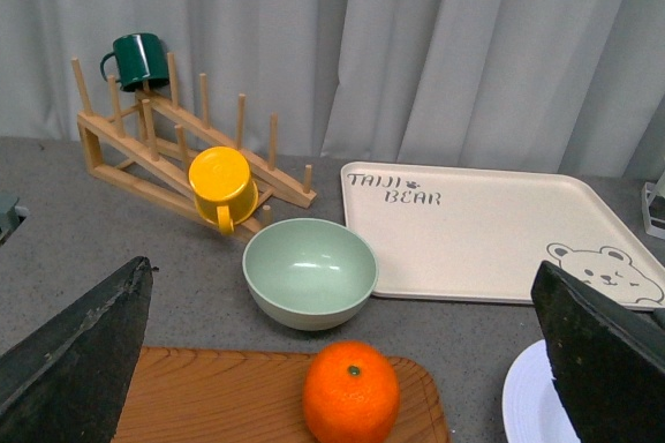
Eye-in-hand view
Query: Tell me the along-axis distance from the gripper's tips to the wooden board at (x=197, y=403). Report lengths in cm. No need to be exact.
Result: 16 centimetres
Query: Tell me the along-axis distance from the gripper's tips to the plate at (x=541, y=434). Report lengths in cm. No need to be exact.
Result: 13 centimetres
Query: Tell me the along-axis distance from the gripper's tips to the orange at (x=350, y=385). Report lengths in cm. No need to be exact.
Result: 13 centimetres
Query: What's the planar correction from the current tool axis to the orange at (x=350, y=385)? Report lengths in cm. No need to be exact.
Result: right 3 centimetres, then down 22 centimetres
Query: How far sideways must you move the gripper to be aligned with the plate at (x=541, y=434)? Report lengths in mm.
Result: right 180 millimetres
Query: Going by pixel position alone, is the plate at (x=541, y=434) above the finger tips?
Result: no
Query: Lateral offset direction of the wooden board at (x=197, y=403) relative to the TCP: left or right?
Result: left
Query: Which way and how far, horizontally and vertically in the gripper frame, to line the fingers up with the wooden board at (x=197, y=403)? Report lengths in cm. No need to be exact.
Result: left 9 centimetres, then down 27 centimetres
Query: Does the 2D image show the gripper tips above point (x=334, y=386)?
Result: yes
